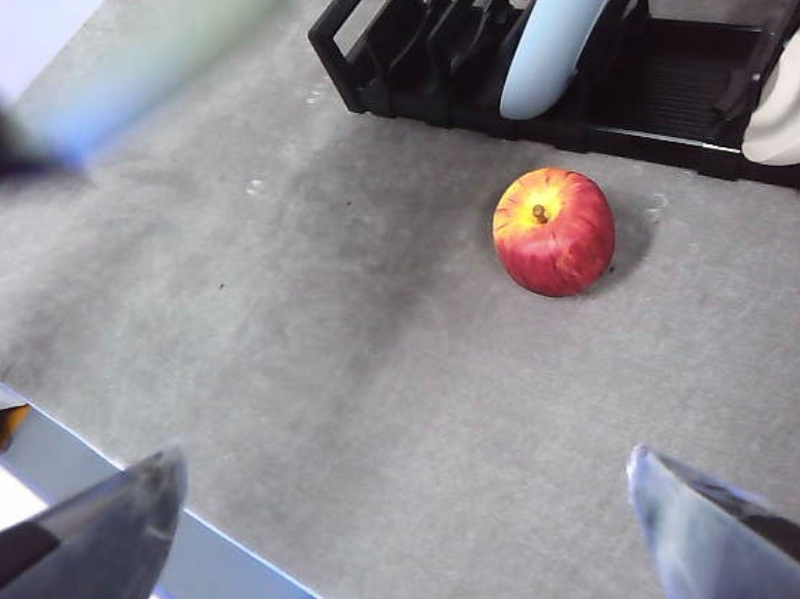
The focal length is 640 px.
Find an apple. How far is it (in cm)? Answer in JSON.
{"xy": [555, 230], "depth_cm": 35.6}
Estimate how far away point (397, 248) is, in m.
0.473
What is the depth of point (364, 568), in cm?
37.0
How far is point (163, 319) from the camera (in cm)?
52.3
